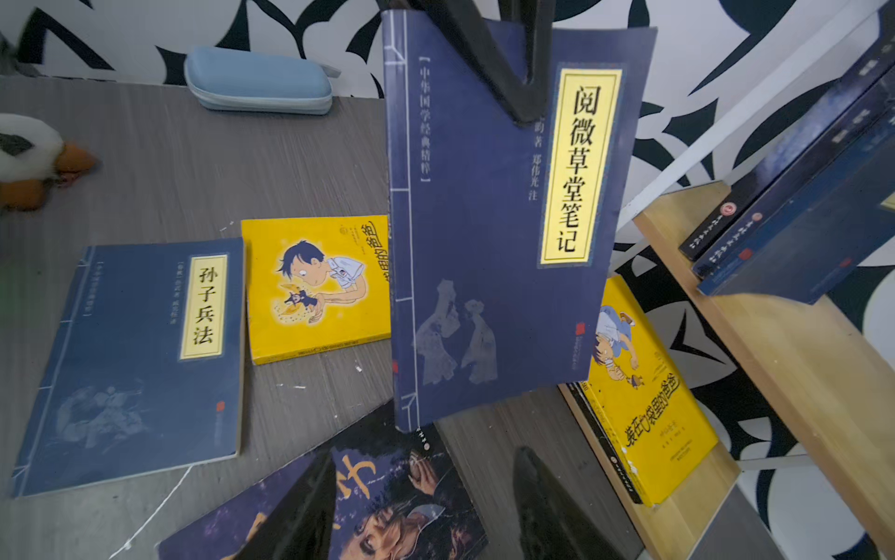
1. A gripper sweeps horizontally across the image from the left edge to the right edge. Which does it pass first, the yellow book located at (318, 261) or the navy book located at (138, 405)?
The navy book
2. If the image were rotated by 180 degrees, would the navy book located at (138, 405) lie to the left or right of the dark book located at (399, 493)?
Right
3. Discarding the one that sits lower in the picture, which of the navy book located at (138, 405) or the dark book located at (399, 493) is kept?
The navy book
